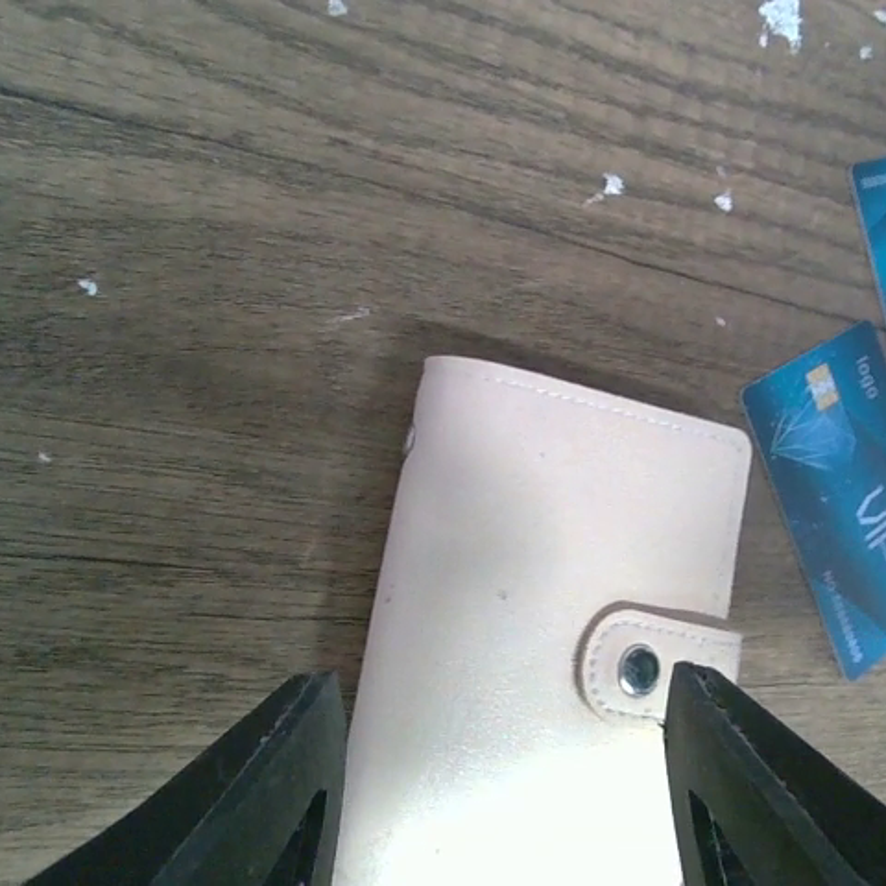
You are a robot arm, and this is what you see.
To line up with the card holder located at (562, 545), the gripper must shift right.
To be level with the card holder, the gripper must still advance 45 mm.
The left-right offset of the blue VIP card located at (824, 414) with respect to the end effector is 85 mm to the right.
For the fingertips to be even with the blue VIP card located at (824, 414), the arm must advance 106 mm.
